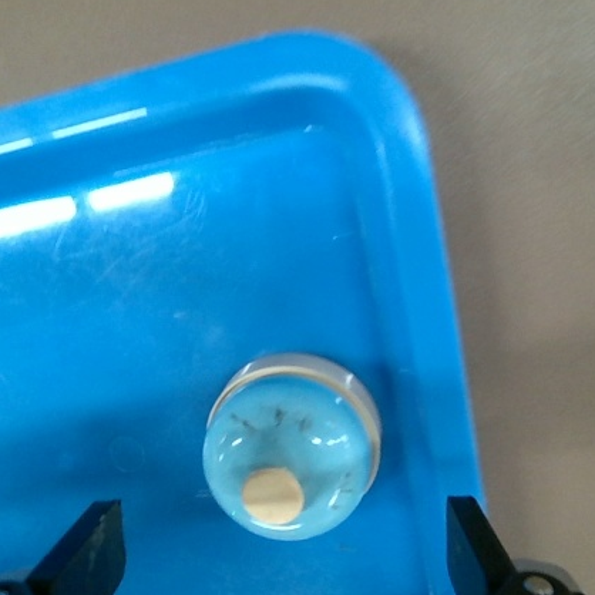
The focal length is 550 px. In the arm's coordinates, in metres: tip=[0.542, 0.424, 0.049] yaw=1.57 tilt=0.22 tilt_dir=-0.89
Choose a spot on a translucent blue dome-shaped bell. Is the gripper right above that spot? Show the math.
Translucent blue dome-shaped bell: at (293, 426)
Spot straight below the gripper: (287, 499)
Gap right in the picture ≈ 0.001 m
Gap up in the picture ≈ 0.020 m
Picture right, in the arm's axes = (cos(yaw), sin(yaw)) = (cos(1.57), sin(1.57)) = (0.001, 1.000)
Picture up, in the arm's axes = (-sin(yaw), cos(yaw)) = (-1.000, 0.001)
Move = gap right × picture right + gap up × picture up = 0.001 × (0.001, 1.000) + 0.020 × (-1.000, 0.001) = (-0.020, 0.001) m
Goal = tip + move = (0.542, 0.424) + (-0.020, 0.001) = (0.522, 0.425) m
Length of the move = √((-0.020)² + 0.001²) = 0.02002 m
Lined up (within 0.02 m)? 0.02002 ≥ 0.02, so no
